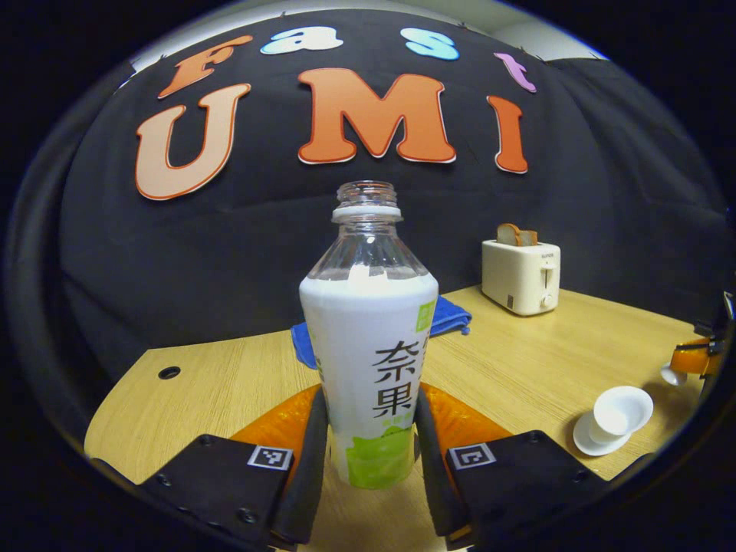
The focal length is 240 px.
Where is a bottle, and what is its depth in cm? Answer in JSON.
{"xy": [369, 288], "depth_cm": 7.9}
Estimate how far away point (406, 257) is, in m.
0.093
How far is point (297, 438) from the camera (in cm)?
7.8
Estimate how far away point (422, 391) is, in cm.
11.9
